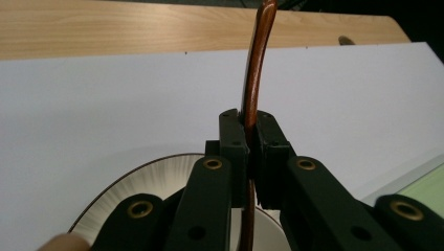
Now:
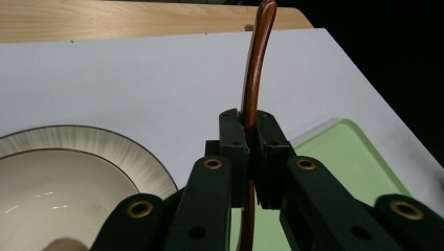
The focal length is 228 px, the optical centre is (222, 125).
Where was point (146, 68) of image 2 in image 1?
hidden
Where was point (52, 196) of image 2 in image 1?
hidden
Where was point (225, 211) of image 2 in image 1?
on the gripper
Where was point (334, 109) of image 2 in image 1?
[441, 144]
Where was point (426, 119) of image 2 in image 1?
out of view
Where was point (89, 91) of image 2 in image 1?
[202, 109]
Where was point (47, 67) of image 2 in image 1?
[165, 81]
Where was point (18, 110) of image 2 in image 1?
[142, 127]
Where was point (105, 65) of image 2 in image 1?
[215, 80]
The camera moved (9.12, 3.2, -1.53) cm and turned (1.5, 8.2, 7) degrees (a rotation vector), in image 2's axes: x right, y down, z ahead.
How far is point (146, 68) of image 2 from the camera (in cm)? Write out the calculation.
Same point in image 1: hidden, so can't triangulate
Estimated depth ~ 30.0 cm
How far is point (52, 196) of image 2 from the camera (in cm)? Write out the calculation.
Same point in image 1: hidden, so can't triangulate
Estimated depth ~ 16.7 cm
